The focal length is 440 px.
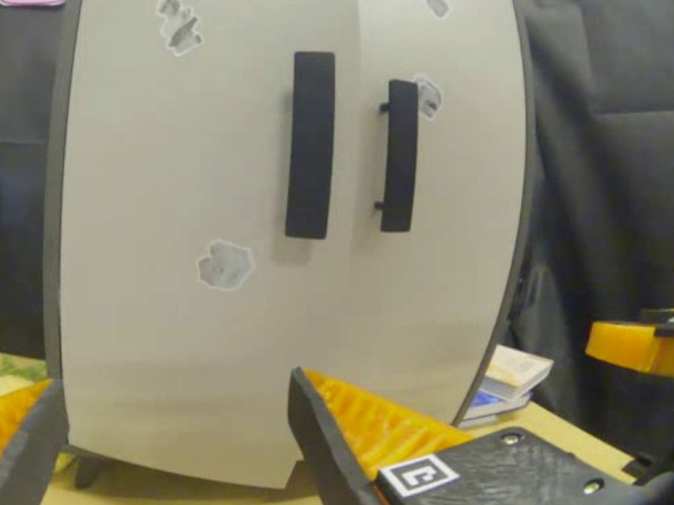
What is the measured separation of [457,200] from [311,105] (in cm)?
17.9

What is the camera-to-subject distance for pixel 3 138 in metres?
0.680

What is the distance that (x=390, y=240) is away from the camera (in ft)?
1.231

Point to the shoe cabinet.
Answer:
[190,152]

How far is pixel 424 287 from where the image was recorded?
403 millimetres

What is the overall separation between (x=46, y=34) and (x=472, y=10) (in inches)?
35.09

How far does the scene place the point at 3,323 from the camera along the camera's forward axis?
2.528 ft

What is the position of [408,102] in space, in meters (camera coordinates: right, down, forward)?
(0.065, -0.133, 0.331)

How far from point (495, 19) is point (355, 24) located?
0.627 feet

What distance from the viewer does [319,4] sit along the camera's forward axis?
308 mm

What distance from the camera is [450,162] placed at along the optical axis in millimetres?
388

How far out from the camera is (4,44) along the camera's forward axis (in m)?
0.628

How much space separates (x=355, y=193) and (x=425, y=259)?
0.336 feet

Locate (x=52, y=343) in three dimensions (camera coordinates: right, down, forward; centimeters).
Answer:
(-27.6, 12.2, 36.3)

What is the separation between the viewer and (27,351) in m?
0.814

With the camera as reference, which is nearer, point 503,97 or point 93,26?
point 93,26
